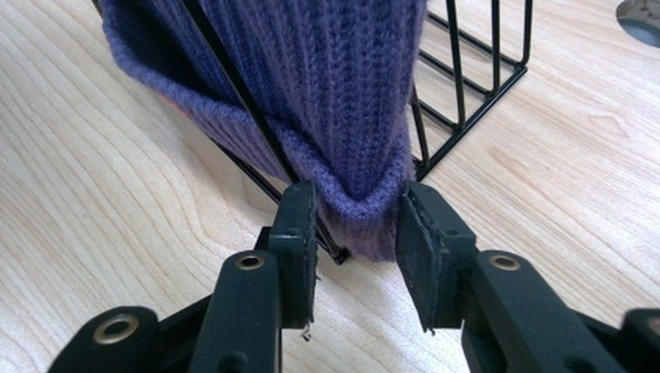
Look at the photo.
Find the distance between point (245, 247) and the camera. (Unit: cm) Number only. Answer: 15.6
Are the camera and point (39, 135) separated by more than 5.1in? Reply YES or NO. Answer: YES
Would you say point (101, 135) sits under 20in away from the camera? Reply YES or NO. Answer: YES
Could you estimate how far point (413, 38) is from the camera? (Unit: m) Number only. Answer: 0.062
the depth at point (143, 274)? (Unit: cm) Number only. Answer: 15.2
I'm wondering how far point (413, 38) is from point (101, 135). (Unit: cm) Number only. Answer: 18.7
